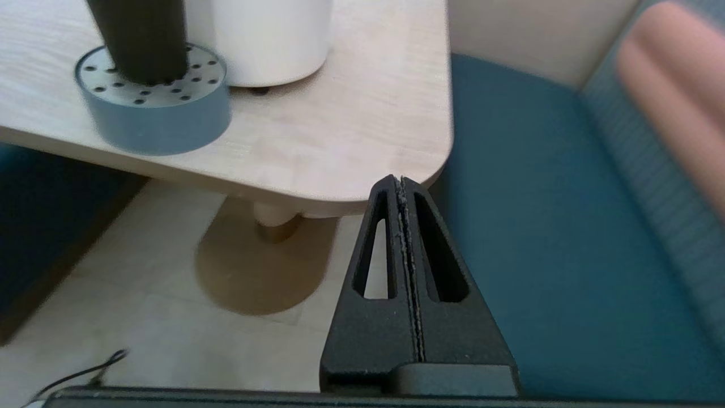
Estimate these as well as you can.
<question>Could you figure out which of the point at (596, 30) and the point at (639, 330) is farther away?</question>
<answer>point at (596, 30)</answer>
<question>Estimate the camera's range to the point at (512, 323). Use mm. Digits only.</question>
<answer>609</answer>
<question>how far is it the point at (458, 116) to the point at (512, 323)
Use mm. Digits only.</question>
<answer>613</answer>
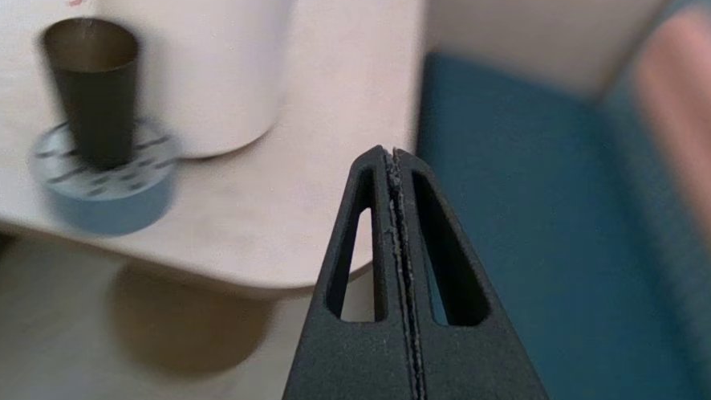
<question>Could you figure out which of the point at (568, 86) and the point at (217, 316) is farther away?</question>
<answer>point at (568, 86)</answer>
<question>Estimate the camera's range to the point at (454, 88). Use mm. Digits only.</question>
<answer>1367</answer>
<question>how far is it the point at (518, 25) to the point at (568, 86)
Use mm. Digits only.</question>
<answer>231</answer>
